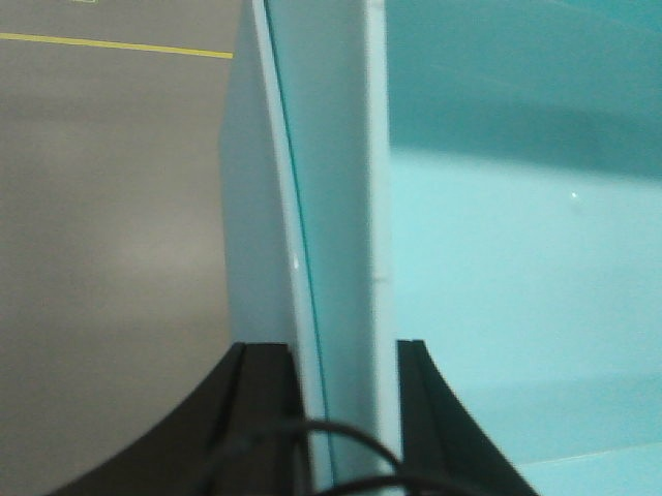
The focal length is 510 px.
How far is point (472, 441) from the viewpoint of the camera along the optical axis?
0.075 metres

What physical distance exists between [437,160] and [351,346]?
0.150 metres

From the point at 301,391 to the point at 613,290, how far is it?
0.670ft

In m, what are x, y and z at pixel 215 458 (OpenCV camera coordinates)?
(-0.014, 0.032, 0.070)

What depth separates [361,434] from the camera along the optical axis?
8.2cm

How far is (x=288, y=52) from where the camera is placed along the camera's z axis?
0.413ft

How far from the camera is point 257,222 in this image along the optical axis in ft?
0.517

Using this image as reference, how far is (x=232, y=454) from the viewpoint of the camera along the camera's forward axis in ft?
0.237

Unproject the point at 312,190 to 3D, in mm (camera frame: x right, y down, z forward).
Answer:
(-1, -8, 114)

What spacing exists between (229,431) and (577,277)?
206 mm

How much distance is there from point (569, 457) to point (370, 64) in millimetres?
218

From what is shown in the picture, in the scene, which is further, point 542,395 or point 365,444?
point 542,395

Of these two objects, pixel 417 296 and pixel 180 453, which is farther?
pixel 417 296

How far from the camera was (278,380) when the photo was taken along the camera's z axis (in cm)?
9.3

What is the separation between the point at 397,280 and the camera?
0.221 metres

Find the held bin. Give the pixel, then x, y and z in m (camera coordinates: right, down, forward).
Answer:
(517, 311), at (0.086, 0.037, 0.223)

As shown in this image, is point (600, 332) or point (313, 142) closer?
point (313, 142)

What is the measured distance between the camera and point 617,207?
25.6 centimetres
